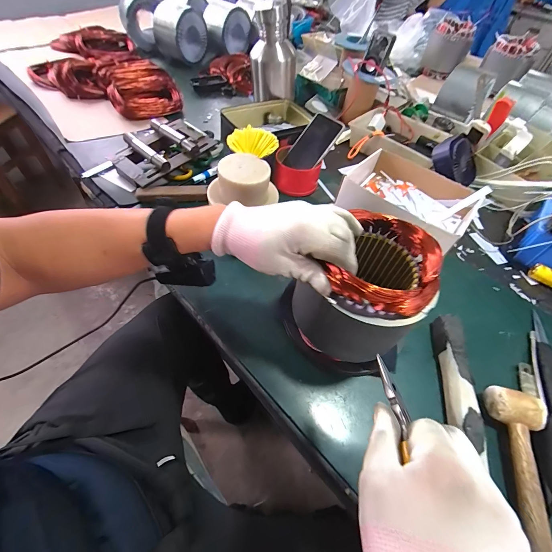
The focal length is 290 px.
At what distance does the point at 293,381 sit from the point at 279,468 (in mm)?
745

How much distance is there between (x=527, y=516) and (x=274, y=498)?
775 millimetres

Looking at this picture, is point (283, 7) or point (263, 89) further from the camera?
point (263, 89)

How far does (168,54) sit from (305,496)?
1577mm

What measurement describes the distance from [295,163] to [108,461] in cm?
62.5

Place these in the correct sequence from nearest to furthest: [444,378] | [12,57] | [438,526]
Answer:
[438,526] < [444,378] < [12,57]

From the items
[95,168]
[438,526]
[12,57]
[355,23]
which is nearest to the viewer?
[438,526]

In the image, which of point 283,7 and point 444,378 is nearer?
point 444,378

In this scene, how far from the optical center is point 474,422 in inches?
14.05

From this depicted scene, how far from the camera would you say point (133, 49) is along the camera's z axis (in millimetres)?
1005

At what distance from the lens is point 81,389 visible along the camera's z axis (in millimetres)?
465

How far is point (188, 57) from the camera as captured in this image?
1.060 meters

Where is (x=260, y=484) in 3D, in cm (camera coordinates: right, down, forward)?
(-4.8, 67.2, 92.2)

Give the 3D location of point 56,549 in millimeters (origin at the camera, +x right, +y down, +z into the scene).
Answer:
(-181, 226, 236)

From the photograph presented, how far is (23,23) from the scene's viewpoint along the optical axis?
3.487 ft

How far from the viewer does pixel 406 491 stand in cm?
17.3

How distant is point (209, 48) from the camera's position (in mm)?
1062

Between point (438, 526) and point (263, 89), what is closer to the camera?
point (438, 526)

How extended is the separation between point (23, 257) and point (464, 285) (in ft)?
2.144

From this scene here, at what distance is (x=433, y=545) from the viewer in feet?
0.505

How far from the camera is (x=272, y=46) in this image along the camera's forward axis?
29.18 inches

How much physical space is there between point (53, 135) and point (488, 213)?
1068 mm

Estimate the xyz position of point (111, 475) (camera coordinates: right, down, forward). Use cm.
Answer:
(-20.7, 25.0, 36.0)
